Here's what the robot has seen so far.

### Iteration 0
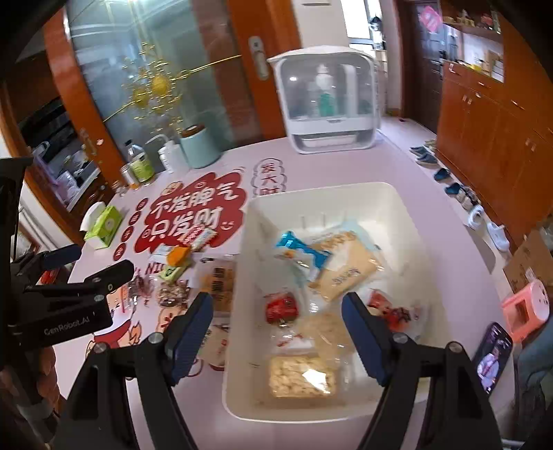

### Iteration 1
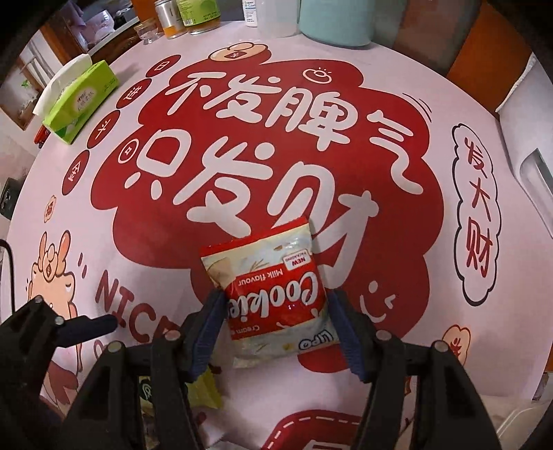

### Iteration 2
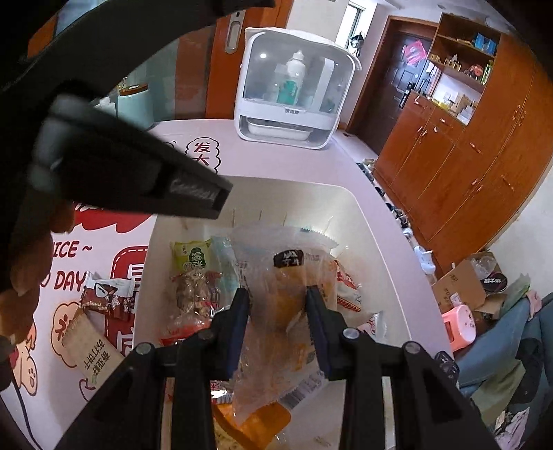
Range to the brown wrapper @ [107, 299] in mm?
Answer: ~188 mm
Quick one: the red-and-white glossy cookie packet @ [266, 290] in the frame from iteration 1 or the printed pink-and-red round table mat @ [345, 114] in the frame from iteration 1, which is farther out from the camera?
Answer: The printed pink-and-red round table mat
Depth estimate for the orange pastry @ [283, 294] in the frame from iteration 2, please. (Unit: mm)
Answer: ~108 mm
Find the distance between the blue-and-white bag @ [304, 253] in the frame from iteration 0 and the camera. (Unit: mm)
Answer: ~288 mm
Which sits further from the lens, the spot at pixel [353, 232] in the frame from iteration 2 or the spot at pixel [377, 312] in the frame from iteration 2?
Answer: The spot at pixel [353, 232] in the frame from iteration 2
